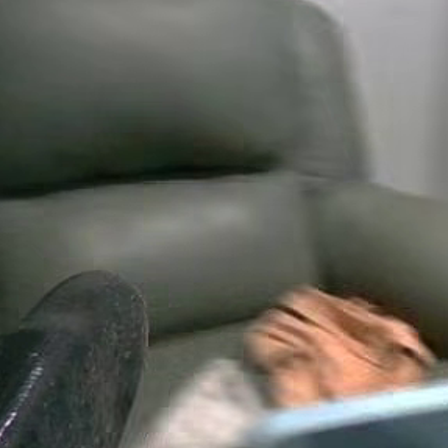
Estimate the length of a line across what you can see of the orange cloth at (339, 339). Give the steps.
Real span: about 21.9 cm
Endpoints: (251, 355), (411, 327)
Span in the image = sqrt((411 - 251)^2 + (355 - 327)^2) = 162 px
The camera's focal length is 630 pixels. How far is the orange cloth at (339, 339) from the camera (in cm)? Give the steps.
Distance from the camera = focal length * real span / span in the image = 630 * 21.9 / 162 = 85.2 cm
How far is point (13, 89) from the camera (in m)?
0.85
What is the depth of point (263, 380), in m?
0.83
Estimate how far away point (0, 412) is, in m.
0.06
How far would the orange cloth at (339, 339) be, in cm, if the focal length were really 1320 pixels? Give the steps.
Distance from the camera = focal length * real span / span in the image = 1320 * 21.9 / 162 = 178.4 cm
